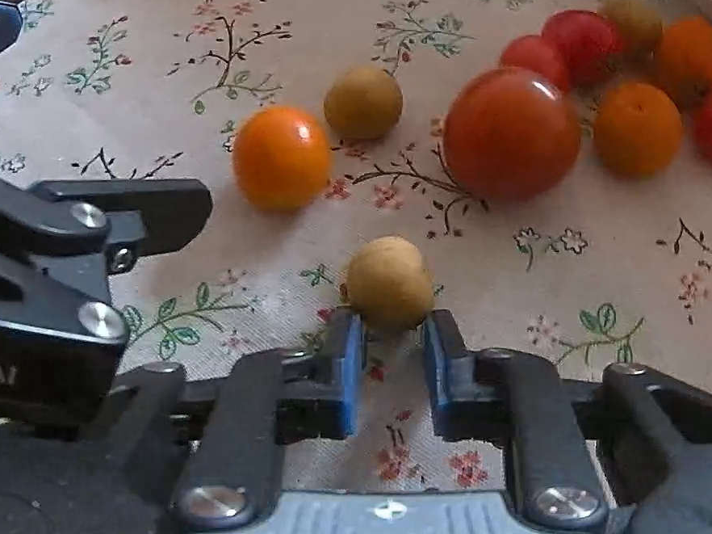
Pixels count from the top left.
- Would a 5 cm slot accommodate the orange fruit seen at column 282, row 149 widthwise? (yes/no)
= Yes.
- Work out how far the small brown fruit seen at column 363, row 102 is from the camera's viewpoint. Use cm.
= 20.5
